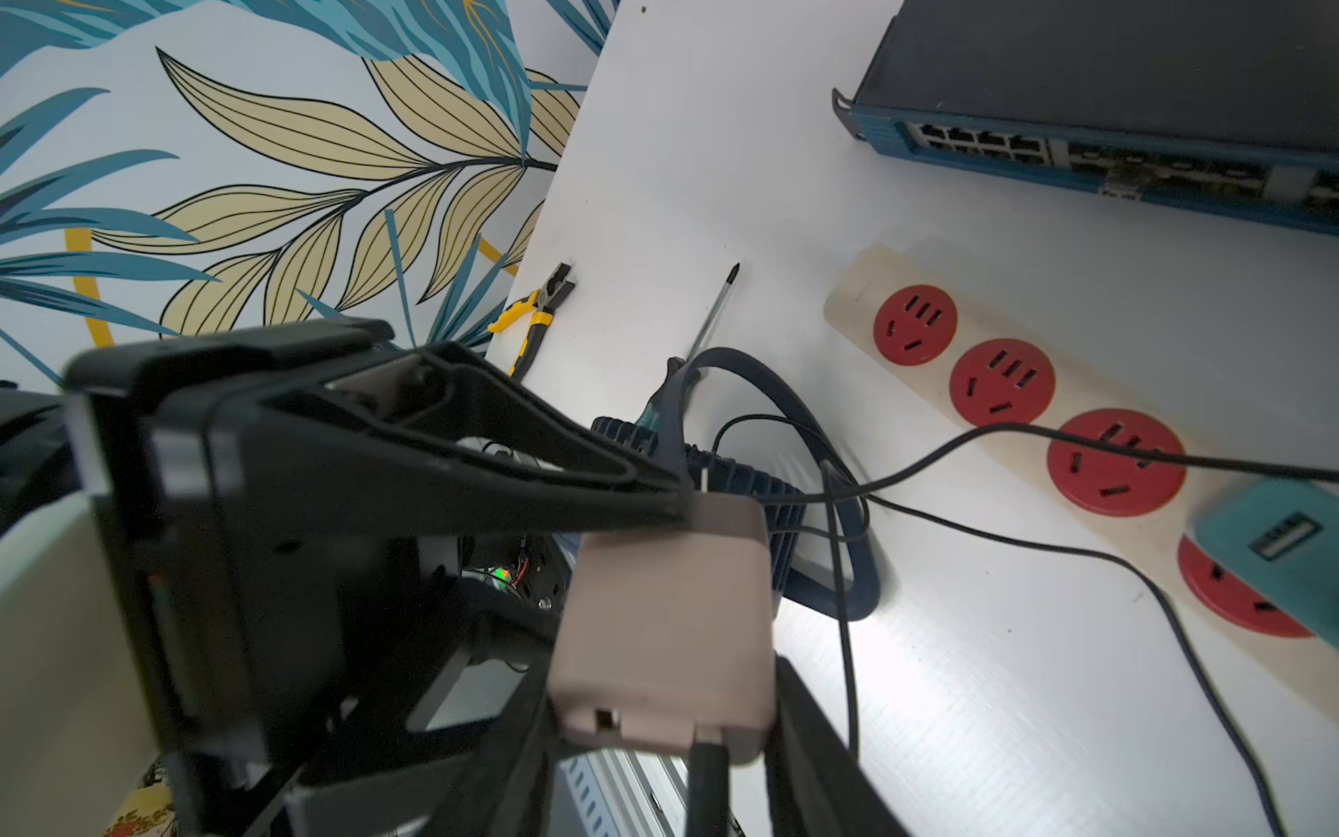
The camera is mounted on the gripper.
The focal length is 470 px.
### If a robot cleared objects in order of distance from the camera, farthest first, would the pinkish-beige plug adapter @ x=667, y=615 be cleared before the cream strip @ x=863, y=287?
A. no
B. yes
A

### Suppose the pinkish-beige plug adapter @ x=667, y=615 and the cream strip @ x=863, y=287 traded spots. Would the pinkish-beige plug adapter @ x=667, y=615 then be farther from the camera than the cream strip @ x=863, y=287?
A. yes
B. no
A

